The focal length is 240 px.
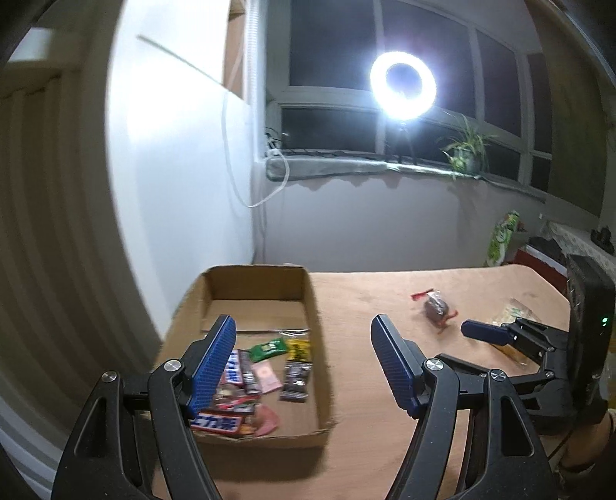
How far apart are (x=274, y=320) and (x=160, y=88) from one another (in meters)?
0.341

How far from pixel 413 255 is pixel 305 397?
0.829m

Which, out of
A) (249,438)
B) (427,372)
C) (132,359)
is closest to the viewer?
(427,372)

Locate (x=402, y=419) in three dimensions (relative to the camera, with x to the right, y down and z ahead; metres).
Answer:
(0.103, 0.170, 0.191)

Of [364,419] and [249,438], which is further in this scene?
[364,419]

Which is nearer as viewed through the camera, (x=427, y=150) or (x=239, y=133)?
(x=239, y=133)

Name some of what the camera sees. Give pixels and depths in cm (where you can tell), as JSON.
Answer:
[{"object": "ring light", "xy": [402, 85]}, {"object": "potted plant", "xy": [466, 154], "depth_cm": 69.8}, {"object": "shallow cardboard box", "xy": [314, 339]}, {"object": "green bag", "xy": [503, 239], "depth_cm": 82.2}, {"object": "yellow cracker packet", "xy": [510, 317]}]

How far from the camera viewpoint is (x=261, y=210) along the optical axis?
801mm

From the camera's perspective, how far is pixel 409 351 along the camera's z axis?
0.267ft

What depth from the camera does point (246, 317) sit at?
0.338 meters

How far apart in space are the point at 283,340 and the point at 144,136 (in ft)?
0.945

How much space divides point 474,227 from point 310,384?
1025mm

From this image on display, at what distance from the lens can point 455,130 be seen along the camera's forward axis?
130.4cm

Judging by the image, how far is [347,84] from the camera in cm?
120.7

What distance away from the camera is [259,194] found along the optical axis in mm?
775

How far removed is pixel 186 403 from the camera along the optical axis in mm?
58

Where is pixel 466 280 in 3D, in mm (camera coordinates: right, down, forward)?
(356, 51, 430)

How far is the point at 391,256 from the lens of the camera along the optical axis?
2.944 feet
